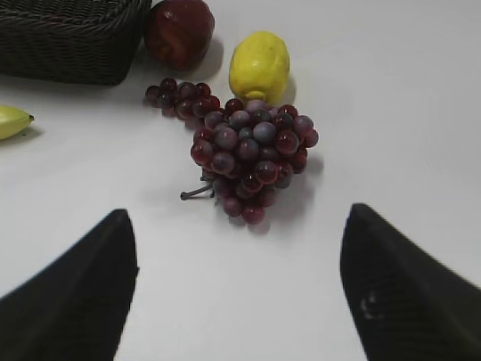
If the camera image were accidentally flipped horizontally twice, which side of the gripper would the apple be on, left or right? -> Left
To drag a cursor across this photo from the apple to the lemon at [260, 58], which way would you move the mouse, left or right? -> Right
